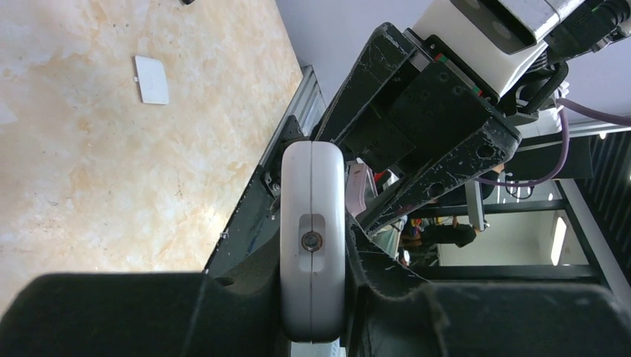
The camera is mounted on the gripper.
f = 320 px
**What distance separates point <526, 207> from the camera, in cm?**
Point <526, 207> sits about 459.7 cm away.

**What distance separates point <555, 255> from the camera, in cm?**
Point <555, 255> sits about 409.6 cm away.

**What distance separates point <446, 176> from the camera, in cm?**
Point <446, 176> sits about 17.6 cm away.

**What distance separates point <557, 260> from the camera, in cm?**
Point <557, 260> sits about 404.4 cm away.

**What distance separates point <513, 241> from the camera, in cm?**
Point <513, 241> sits about 442.9 cm away.

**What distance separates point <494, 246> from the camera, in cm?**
Point <494, 246> sits about 449.7 cm away.

